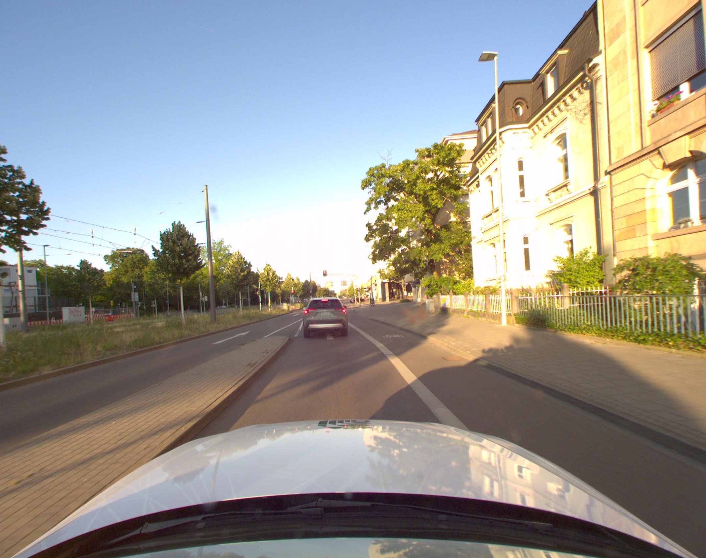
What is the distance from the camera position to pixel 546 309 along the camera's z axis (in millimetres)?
11674

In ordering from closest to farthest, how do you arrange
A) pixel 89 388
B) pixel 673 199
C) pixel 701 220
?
pixel 89 388
pixel 701 220
pixel 673 199

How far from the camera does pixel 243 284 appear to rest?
90.1 ft

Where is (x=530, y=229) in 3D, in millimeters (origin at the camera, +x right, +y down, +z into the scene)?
(8961, -2407, 16777)

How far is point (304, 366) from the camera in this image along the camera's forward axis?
7313mm

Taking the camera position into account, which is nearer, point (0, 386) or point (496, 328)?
point (0, 386)

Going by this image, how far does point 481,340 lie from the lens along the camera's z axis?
31.0ft

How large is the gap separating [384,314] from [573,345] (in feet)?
62.2

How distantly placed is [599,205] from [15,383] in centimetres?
1823

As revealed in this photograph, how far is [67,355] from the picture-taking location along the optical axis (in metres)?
9.32

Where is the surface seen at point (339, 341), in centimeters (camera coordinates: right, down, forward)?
(-53, 226, 1138)

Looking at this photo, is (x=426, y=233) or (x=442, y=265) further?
(x=442, y=265)

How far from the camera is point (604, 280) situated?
1252 centimetres

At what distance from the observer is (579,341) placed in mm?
7873

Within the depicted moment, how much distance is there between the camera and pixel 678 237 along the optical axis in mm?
10032

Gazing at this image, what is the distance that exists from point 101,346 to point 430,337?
11.4m

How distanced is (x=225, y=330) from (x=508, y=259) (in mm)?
15931

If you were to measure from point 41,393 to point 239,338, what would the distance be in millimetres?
8198

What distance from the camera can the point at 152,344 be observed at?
11.3 meters

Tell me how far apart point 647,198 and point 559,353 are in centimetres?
767

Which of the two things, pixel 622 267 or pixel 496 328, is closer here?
pixel 622 267

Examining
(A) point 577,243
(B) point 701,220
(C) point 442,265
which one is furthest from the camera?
(C) point 442,265

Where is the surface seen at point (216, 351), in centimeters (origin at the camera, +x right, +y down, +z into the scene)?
(-444, 234, 1004)
